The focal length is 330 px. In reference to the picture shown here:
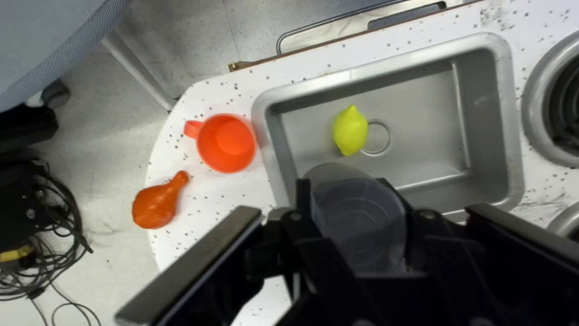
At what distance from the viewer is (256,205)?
0.350m

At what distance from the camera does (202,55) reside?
0.868m

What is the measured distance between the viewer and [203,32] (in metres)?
0.853

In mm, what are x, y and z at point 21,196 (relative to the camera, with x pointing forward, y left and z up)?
(915, 736, -91)

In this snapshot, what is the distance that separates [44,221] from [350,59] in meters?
1.051

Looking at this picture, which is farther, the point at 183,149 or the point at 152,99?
the point at 152,99

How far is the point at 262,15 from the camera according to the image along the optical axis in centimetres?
83.0

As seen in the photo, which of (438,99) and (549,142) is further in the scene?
(438,99)

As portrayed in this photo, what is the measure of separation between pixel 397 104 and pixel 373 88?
34mm

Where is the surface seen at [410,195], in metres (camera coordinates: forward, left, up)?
(0.389, -0.143, -0.038)

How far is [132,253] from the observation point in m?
1.026

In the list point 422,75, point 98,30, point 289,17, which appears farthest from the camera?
point 289,17

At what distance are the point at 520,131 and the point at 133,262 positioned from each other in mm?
1063

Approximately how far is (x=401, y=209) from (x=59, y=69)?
51.0cm

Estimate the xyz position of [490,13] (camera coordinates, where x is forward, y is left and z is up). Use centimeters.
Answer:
(29.2, -17.7, 13.2)

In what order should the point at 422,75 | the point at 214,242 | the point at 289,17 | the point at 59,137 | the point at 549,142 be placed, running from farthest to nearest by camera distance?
1. the point at 59,137
2. the point at 289,17
3. the point at 422,75
4. the point at 549,142
5. the point at 214,242

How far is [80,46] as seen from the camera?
44.4 centimetres

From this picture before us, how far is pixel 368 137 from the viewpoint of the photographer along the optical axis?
390mm

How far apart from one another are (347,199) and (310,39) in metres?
0.335

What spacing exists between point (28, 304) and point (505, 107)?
1.462 m

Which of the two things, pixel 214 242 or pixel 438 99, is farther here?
pixel 438 99

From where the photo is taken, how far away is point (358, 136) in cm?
36.5

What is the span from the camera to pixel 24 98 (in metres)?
0.488
